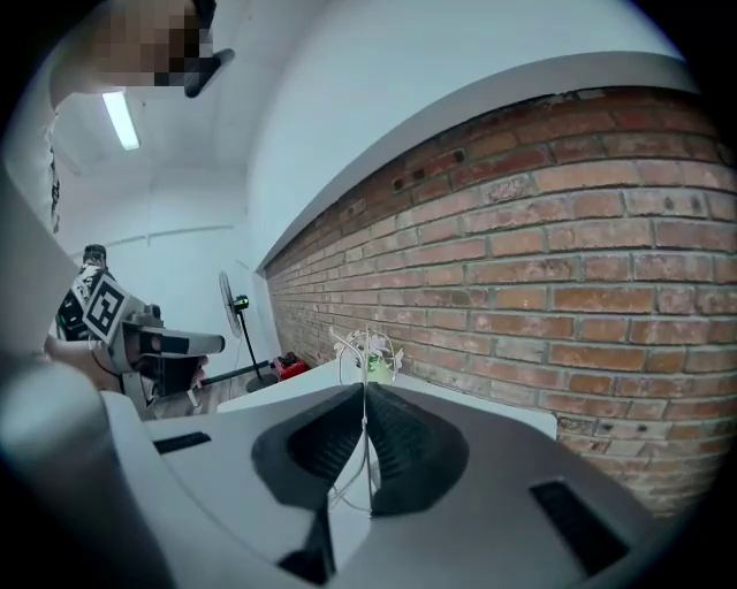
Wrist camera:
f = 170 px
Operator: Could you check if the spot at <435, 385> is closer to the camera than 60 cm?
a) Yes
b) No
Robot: a) Yes
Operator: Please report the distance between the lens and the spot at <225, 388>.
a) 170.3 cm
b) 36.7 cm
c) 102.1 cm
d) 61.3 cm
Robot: a) 170.3 cm
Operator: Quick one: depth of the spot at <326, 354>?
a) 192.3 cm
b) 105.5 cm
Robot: b) 105.5 cm
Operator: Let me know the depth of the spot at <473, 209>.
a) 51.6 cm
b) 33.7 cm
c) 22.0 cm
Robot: b) 33.7 cm
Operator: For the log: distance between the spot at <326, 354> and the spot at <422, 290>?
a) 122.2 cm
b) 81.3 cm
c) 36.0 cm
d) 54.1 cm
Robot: b) 81.3 cm
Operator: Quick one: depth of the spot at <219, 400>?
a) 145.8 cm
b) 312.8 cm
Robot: a) 145.8 cm
